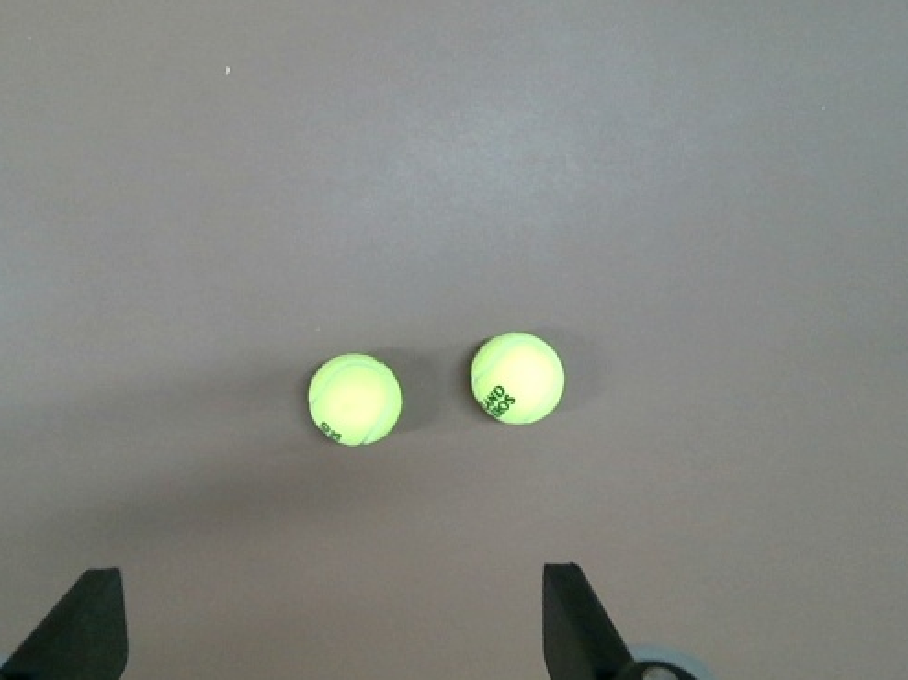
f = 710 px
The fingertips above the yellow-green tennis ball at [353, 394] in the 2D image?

no

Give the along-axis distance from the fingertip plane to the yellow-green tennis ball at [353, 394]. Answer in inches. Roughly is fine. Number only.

13

